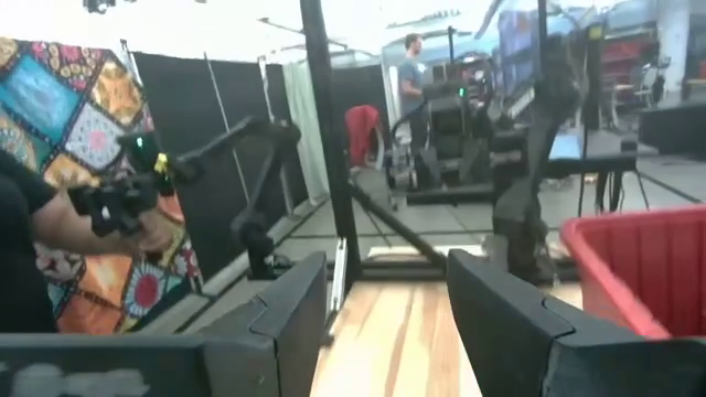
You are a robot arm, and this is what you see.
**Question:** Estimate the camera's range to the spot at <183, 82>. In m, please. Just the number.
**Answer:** 2.66

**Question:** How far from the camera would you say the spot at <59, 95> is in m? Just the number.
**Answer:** 1.80

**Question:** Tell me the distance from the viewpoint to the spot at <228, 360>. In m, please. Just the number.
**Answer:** 0.04

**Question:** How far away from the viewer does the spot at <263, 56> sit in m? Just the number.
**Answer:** 3.51

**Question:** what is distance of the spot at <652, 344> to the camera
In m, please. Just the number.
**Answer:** 0.04

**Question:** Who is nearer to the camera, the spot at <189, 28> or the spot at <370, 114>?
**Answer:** spot at <189, 28>

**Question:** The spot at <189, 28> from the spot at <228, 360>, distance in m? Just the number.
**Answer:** 3.29

